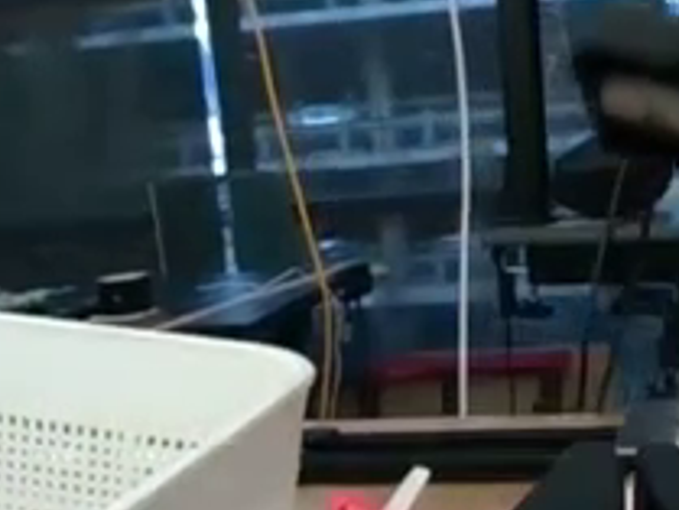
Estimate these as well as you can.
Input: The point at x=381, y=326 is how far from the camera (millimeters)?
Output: 3344 mm.
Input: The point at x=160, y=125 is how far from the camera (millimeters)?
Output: 3450 mm.
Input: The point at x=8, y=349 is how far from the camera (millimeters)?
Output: 293 mm.
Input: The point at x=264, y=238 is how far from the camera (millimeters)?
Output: 3414 mm.
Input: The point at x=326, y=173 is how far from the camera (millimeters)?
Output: 3344 mm.
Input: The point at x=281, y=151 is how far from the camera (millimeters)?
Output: 3372 mm.
